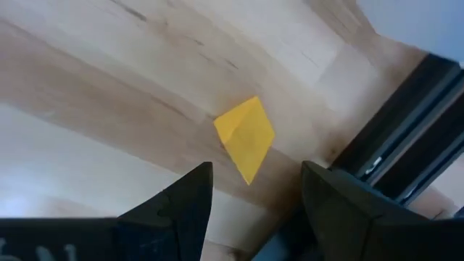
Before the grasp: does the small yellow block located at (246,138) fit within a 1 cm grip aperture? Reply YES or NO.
NO.
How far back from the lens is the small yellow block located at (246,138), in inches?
5.8 in.
